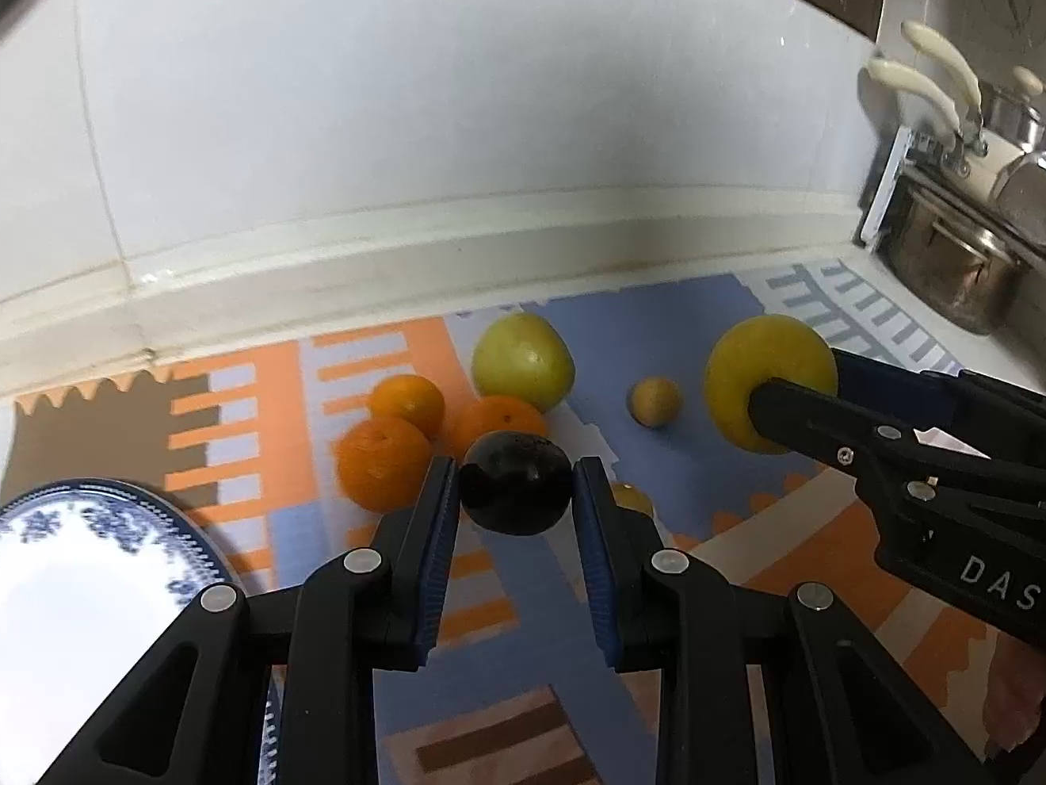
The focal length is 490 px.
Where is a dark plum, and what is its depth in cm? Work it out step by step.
Position in the image: (516, 483)
Endpoints: (510, 534), (520, 431)
Apparent size = sqrt((520 - 510)^2 + (534 - 431)^2) = 103 px
Real size: about 2.6 cm
Distance from the camera = focal length * real size / apparent size = 490 * 2.6 / 103 = 12.4 cm
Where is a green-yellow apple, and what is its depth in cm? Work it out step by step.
Position in the image: (522, 361)
Endpoints: (475, 346), (575, 374)
Apparent size = sqrt((575 - 475)^2 + (374 - 346)^2) = 104 px
Real size: about 4.8 cm
Distance from the camera = focal length * real size / apparent size = 490 * 4.8 / 104 = 22.6 cm
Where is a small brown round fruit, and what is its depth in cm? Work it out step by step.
Position in the image: (653, 401)
Endpoints: (654, 377), (654, 429)
Apparent size = 429 - 377 = 52 px
Real size: about 2.6 cm
Distance from the camera = focal length * real size / apparent size = 490 * 2.6 / 52 = 24.5 cm
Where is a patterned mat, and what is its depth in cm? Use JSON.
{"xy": [521, 641], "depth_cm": 15.5}
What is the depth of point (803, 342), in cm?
14.3
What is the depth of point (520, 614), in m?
0.163
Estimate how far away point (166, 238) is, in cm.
22.6
